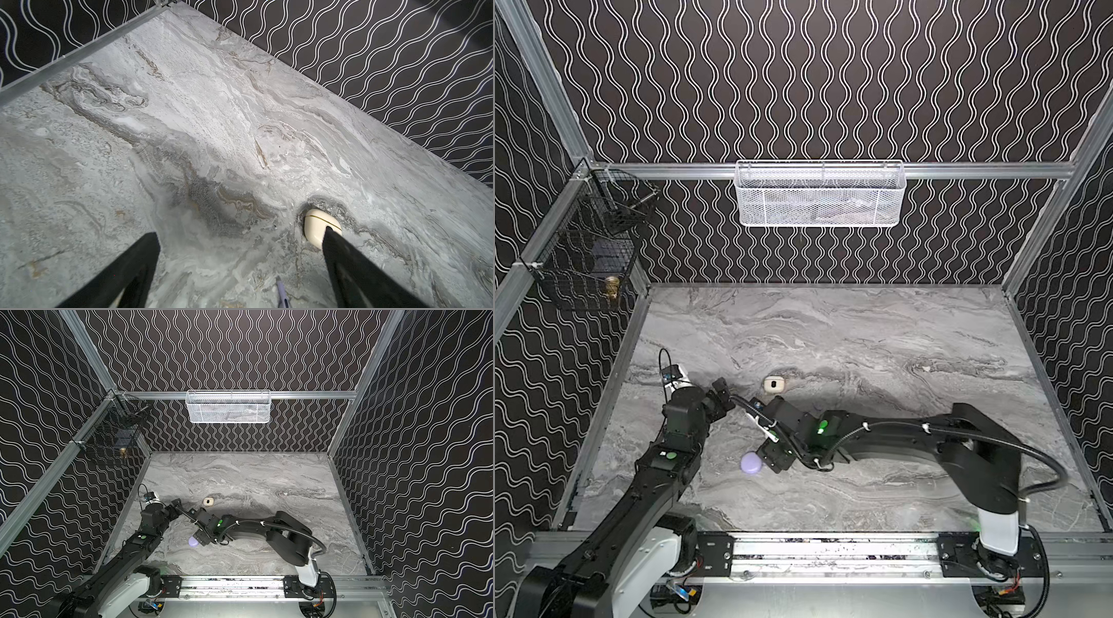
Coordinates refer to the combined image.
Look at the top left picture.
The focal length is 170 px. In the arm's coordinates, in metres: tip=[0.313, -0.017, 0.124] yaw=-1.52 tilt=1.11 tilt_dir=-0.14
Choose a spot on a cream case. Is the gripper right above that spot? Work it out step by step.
Cream case: pixel (317, 227)
Where the gripper would land: (201, 258)
Gap right in the picture ≈ 0.143 m
Gap up in the picture ≈ 0.033 m
Picture right, in the arm's axes = (cos(yaw), sin(yaw)) = (cos(-1.52), sin(-1.52)) = (0.051, -0.999)
Picture up, in the arm's axes = (-sin(yaw), cos(yaw)) = (0.999, 0.051)
Move = gap right × picture right + gap up × picture up = 0.143 × (0.051, -0.999) + 0.033 × (0.999, 0.051) = (0.040, -0.141) m
New position = tip + move = (0.313, -0.017) + (0.040, -0.141) = (0.353, -0.158) m
Length of the move = √(0.040² + (-0.141)²) = 0.147 m
Lined up (within 0.02 m)? 0.147 ≥ 0.02, so no
